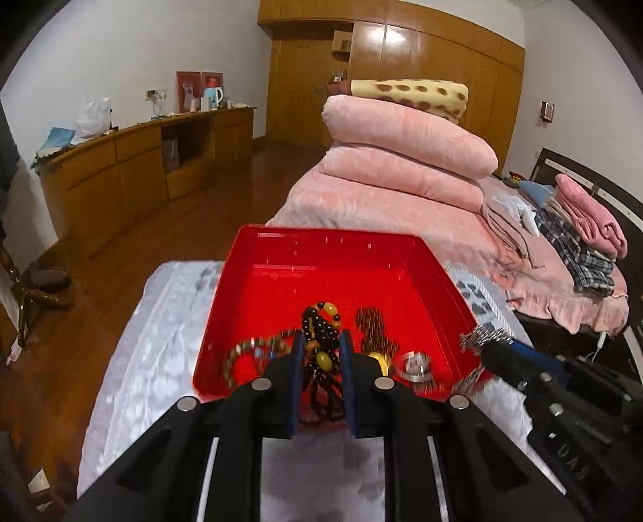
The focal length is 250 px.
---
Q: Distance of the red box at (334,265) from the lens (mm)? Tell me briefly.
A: It's roughly 350mm from the lens.
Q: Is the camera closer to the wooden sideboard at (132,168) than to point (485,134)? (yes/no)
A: Yes
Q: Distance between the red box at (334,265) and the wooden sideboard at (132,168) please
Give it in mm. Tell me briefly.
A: Around 1474mm, point to point.
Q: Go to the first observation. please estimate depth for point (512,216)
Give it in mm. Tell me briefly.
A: It's 795mm away.
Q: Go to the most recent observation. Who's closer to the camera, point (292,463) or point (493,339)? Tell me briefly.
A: Point (493,339) sits closer.
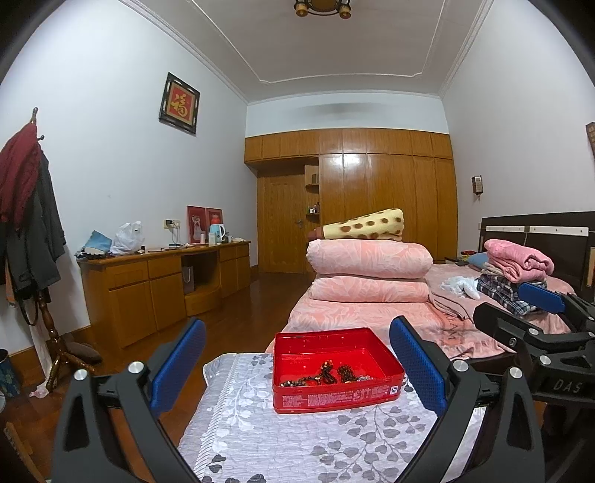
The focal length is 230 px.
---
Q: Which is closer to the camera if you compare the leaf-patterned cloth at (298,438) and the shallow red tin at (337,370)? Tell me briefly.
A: That's the leaf-patterned cloth.
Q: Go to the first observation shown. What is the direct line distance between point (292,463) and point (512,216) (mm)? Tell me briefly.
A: Best guess: 1123mm.
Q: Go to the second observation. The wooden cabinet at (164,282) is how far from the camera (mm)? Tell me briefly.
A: About 1557mm from the camera.
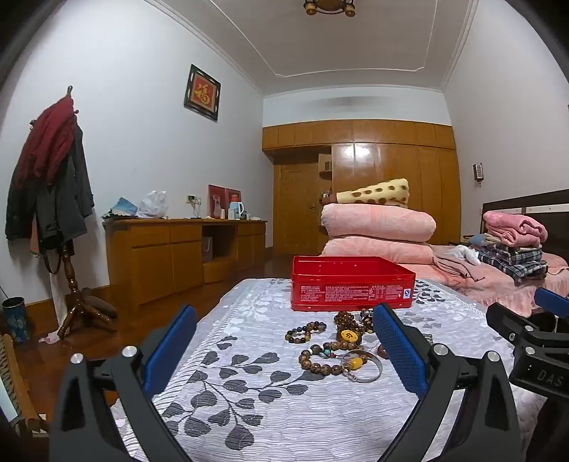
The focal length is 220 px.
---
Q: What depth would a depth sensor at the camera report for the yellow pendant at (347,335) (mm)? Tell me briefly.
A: It's about 275mm away.
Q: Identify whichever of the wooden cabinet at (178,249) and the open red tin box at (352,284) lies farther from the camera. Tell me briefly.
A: Farther: the wooden cabinet
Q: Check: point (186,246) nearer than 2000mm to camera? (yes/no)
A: Yes
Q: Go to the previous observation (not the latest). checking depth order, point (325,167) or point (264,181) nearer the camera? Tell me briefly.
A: Pretty sure it's point (325,167).
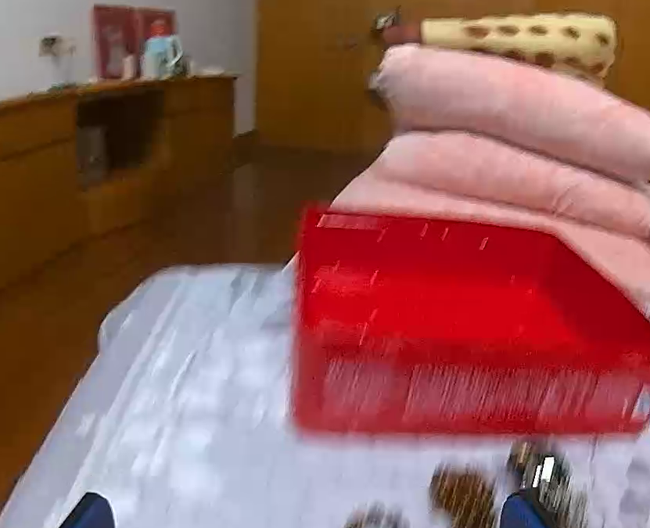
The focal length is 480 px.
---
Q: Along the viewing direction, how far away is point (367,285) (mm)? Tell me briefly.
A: Close to 442mm.
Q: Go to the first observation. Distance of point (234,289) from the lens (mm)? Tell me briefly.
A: The depth is 264mm.
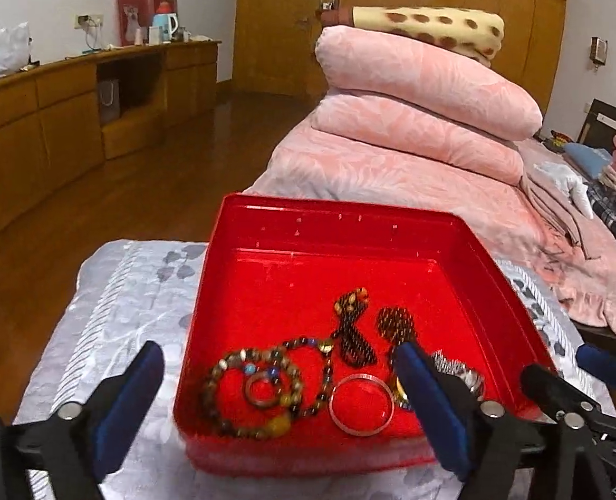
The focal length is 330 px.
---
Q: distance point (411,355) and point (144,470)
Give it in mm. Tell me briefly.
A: About 174mm apart.
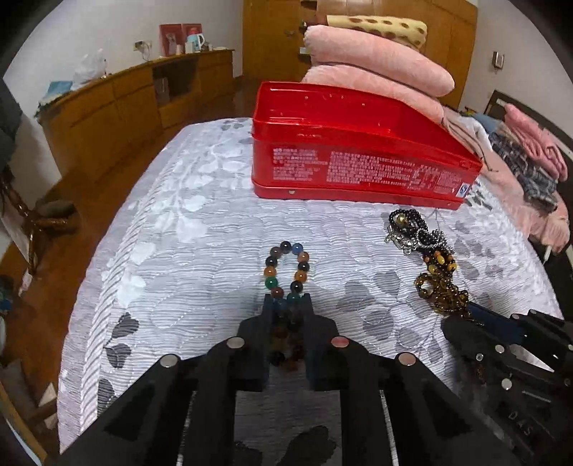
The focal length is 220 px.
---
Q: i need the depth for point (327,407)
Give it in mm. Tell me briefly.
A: Its depth is about 89mm.
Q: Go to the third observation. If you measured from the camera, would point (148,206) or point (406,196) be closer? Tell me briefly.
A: Point (406,196).
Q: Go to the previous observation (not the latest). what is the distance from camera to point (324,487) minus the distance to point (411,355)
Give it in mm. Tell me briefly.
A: Something like 60mm.
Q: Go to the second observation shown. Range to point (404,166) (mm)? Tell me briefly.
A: Point (404,166) sits about 3142mm away.
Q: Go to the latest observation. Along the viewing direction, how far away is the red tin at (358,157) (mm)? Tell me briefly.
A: 158mm or so.
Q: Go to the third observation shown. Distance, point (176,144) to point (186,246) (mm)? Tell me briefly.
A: Straight line: 1194mm.
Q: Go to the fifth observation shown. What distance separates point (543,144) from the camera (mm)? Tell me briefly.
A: Around 1800mm.
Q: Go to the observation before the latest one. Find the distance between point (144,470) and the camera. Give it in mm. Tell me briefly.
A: 147mm or so.
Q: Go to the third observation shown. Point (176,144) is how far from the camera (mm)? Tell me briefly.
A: Close to 2012mm.
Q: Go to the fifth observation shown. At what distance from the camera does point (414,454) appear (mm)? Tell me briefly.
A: About 151mm from the camera.
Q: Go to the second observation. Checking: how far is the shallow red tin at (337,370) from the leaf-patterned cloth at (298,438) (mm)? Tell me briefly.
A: 219mm
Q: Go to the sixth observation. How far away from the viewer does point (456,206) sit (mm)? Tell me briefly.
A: Looks like 201mm.
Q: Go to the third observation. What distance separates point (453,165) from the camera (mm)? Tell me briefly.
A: Point (453,165) sits about 2733mm away.
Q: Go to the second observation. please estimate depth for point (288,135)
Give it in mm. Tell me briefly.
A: Roughly 3509mm from the viewpoint.
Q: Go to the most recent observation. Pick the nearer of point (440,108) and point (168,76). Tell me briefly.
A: Should be point (440,108).
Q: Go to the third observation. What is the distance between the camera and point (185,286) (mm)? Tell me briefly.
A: Point (185,286) sits about 1714mm away.
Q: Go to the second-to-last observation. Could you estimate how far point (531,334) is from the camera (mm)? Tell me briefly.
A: Looks like 203mm.
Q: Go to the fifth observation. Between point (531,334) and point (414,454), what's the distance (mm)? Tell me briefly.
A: I'd say 135mm.
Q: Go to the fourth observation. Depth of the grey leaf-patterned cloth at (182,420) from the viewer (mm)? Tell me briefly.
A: The camera is 257mm from the grey leaf-patterned cloth at (182,420).
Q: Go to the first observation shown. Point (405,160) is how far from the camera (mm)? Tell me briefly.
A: 752mm, roughly.
